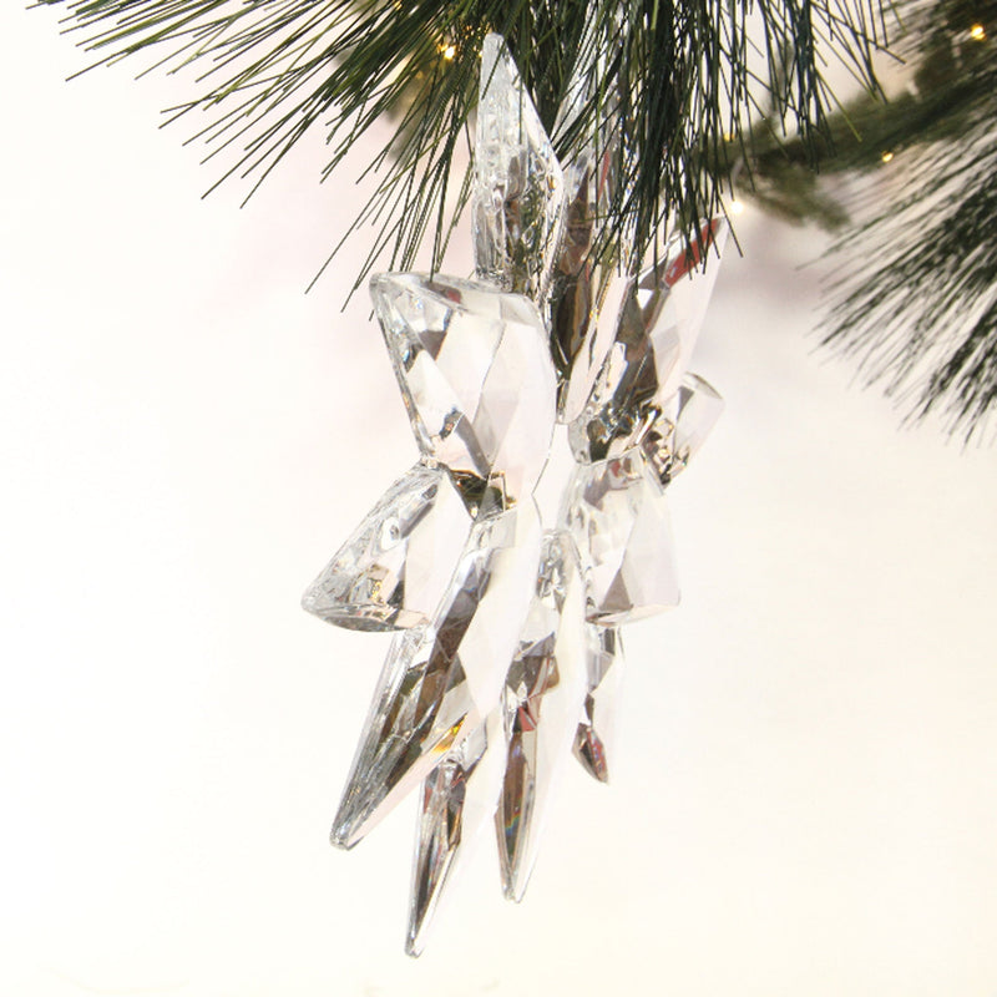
Lengthwise, the hanging ornament at (477, 509) comes in at around 13.1 centimeters.
In reality, the icicle-shaped crystal at (540, 708) is 1.2 centimeters wide.
The icicle-shaped crystal at (540, 708) lies at roughly 27.9 centimeters from the camera.
From where the picture was taken, the hanging ornament at (477, 509) is about 25.4 centimeters away.
The distance of the hanging ornament at (477, 509) from the icicle-shaped crystal at (540, 708) is about 4.2 centimeters.
